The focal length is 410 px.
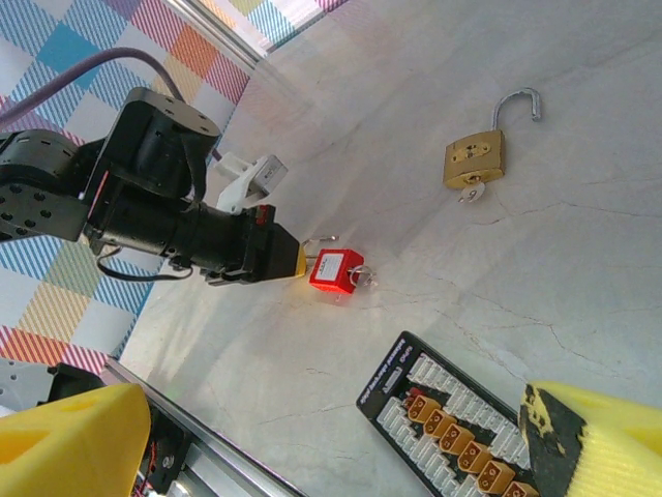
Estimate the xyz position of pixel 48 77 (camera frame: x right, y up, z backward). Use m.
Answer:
(-0.499, 0.310, -0.722)

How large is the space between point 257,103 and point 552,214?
2.190 feet

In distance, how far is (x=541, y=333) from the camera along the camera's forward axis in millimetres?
246

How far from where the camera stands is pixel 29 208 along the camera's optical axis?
277 millimetres

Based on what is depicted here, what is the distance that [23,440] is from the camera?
7.2 centimetres

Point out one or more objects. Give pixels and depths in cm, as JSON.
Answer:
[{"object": "small silvery key", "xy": [363, 276], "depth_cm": 37.8}, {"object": "red padlock", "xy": [336, 270], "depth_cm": 37.5}, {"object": "brass padlock", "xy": [475, 159], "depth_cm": 32.2}]

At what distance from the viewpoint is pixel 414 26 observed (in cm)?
51.1

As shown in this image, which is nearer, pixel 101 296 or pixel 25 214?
pixel 25 214

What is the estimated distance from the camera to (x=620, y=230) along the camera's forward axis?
0.788 feet

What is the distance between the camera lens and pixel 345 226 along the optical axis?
16.91 inches

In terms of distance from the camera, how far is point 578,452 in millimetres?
72

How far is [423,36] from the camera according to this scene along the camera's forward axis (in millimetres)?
484

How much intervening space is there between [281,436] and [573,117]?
35.0 centimetres

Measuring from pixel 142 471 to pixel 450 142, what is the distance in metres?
0.50

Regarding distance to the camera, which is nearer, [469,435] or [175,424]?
[469,435]

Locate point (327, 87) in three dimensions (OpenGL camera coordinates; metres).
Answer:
(0.002, 0.244, -0.610)

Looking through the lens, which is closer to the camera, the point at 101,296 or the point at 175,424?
the point at 175,424

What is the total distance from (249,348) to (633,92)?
1.341ft
